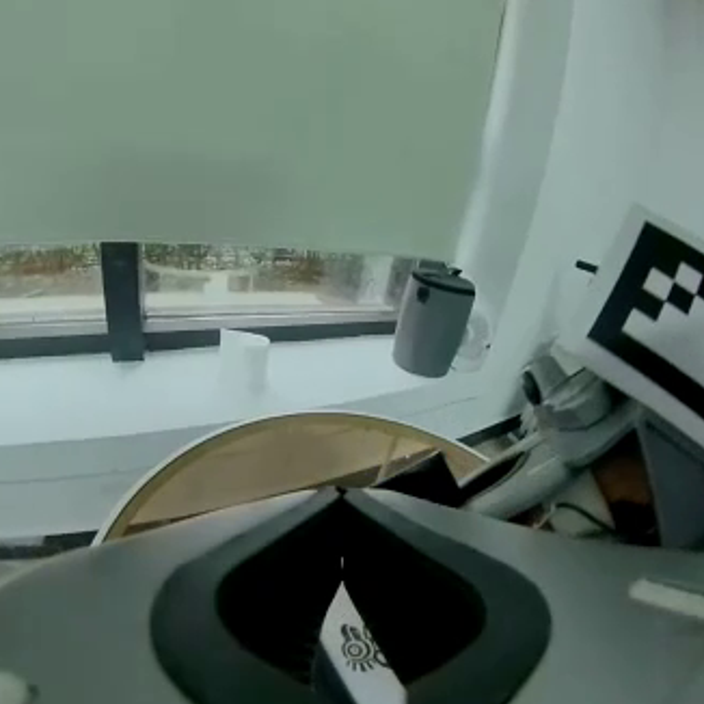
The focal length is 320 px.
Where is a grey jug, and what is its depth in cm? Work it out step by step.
Position in the image: (428, 322)
Edge pixels: (401, 312), (468, 328)
Size in pixels = sqrt((468 - 401)^2 + (328 - 312)^2) = 69 px
True size ≈ 19.2 cm
Distance = focal length * true size / size in pixels = 320 * 19.2 / 69 = 89.0 cm
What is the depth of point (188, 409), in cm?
60.4
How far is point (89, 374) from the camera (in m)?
0.609
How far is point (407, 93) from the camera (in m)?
0.687
